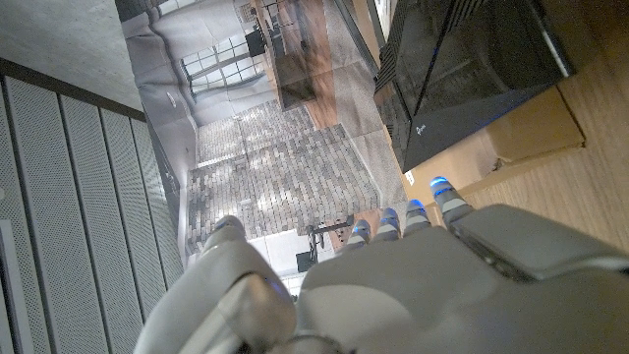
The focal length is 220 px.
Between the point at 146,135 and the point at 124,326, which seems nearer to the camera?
the point at 124,326

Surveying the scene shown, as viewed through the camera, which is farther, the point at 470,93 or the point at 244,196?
the point at 244,196

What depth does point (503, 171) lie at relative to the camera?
180 mm

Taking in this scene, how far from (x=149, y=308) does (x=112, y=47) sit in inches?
55.17

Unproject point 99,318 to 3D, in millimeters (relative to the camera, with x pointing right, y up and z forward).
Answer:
(-1114, -618, 1124)

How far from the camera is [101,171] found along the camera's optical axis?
133.1cm

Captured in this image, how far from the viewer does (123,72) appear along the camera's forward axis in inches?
51.88

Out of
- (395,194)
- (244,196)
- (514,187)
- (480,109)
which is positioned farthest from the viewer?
(244,196)

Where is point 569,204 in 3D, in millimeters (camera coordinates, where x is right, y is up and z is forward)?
(214, -13, 183)

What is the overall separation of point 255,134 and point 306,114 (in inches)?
7.55

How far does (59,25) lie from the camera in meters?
0.97

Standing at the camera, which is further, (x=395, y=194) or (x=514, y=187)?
(x=395, y=194)

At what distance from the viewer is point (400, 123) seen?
0.874 feet

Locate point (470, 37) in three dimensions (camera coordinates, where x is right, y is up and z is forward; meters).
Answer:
(0.091, 0.081, 0.129)

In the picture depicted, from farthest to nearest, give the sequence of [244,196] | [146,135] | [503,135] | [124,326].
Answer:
[146,135]
[124,326]
[244,196]
[503,135]

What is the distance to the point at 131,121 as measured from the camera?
161.9 cm

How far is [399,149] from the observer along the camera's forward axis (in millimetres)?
311

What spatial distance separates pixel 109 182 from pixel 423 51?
71.22 inches

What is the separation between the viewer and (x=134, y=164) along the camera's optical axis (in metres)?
1.55

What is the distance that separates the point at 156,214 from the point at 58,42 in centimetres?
99.7

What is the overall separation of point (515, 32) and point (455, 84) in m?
0.05

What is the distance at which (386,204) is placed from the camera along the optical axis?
2.280 feet

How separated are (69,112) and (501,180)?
1.94 meters
